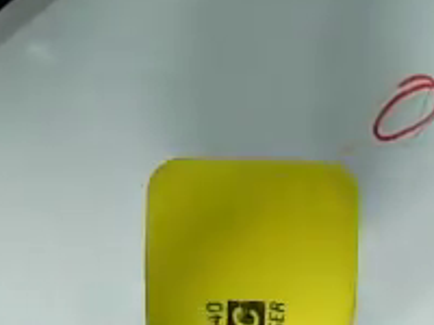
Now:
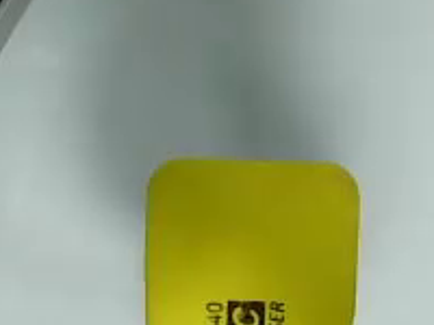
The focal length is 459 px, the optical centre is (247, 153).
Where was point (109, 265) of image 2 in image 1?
out of view
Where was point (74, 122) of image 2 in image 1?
out of view
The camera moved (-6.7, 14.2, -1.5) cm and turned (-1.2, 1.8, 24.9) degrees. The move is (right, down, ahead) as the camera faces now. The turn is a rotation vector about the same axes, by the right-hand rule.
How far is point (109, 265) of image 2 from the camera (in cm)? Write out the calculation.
In image 1: out of view, so can't triangulate
Estimated depth ≈ 18.5 cm
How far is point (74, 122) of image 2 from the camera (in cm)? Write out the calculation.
In image 1: out of view, so can't triangulate
Estimated depth ≈ 19.1 cm
